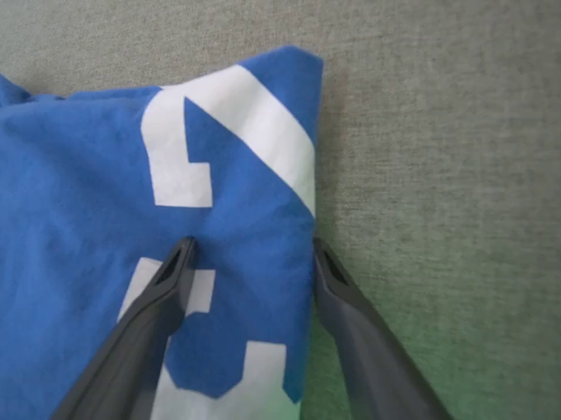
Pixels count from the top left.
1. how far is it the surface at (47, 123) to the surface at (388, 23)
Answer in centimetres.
Somewhere around 14.3 cm.
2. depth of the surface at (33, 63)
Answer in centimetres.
It's roughly 16.9 cm from the lens.
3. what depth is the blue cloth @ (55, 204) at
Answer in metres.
It's about 0.109 m away.
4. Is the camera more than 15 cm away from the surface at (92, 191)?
no
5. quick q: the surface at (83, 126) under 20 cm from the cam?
yes
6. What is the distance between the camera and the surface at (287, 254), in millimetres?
Its depth is about 93 mm.
